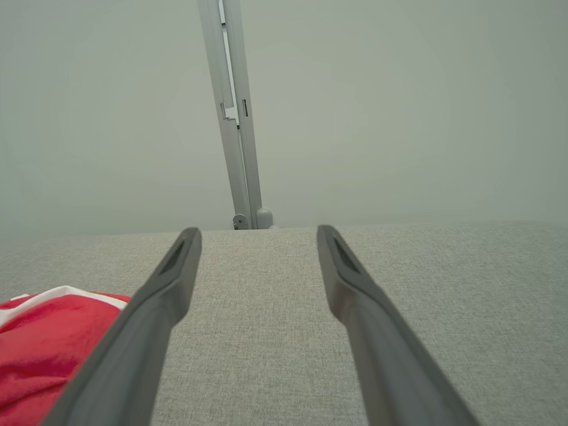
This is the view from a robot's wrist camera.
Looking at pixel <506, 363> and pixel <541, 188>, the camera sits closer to pixel <506, 363>.
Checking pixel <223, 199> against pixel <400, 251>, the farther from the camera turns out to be pixel <223, 199>.
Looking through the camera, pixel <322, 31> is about 54.8 cm away.
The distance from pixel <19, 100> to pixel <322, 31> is 69.2 cm.
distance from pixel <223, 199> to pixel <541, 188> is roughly 69.3 cm
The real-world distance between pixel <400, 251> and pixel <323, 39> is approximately 43.1 cm.
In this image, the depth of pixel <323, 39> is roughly 55.4 cm.
